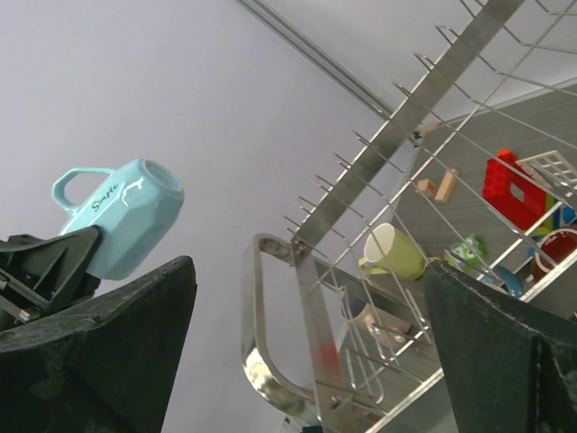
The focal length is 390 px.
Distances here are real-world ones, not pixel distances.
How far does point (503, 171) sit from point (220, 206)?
0.561 metres

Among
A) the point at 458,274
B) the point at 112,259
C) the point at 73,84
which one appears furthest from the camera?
the point at 73,84

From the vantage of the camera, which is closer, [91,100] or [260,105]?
[91,100]

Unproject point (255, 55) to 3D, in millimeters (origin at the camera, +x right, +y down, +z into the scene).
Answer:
(-74, -368, 902)

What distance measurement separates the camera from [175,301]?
0.432ft

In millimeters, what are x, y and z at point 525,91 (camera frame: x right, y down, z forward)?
(486, -257, 764)

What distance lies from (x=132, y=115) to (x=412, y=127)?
601mm

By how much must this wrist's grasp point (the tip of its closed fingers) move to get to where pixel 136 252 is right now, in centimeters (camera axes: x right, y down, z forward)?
(-16.0, 1.6, 25.5)

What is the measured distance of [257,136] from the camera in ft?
2.937

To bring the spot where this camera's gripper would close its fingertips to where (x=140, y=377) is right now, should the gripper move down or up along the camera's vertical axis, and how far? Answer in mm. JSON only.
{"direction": "down", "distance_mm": 23}

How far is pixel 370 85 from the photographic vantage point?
0.984 meters

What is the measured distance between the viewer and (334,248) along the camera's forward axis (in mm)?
966

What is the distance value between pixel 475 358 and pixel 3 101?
2.767 feet

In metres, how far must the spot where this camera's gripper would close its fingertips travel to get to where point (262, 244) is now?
0.255

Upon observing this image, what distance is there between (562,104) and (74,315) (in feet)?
2.693

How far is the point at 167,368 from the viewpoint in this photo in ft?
0.410

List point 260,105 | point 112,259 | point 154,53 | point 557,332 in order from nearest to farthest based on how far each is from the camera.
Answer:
point 557,332, point 112,259, point 154,53, point 260,105

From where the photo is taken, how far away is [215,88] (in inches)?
33.86

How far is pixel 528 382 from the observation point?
0.073 meters

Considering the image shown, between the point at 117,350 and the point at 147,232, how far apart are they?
31.9cm

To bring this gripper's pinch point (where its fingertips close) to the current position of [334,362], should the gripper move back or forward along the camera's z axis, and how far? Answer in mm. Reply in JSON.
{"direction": "forward", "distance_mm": 137}

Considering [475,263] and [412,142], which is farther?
[412,142]

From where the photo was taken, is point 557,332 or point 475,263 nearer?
point 557,332

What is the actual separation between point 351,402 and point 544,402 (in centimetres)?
20.8

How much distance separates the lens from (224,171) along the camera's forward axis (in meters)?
0.861

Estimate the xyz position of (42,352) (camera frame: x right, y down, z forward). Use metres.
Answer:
(-0.043, 0.024, 0.070)

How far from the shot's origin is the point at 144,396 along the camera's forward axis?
10.9 centimetres
